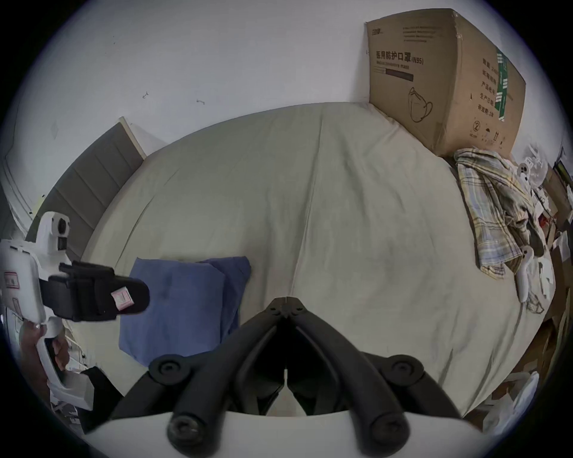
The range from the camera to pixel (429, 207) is 248 mm.
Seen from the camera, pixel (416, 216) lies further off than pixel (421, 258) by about 41 mm.
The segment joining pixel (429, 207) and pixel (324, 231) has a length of 220 mm.
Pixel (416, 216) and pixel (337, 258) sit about 172 mm from each other.
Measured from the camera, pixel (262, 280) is 229 mm away.
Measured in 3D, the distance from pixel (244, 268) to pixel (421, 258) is 266 mm.
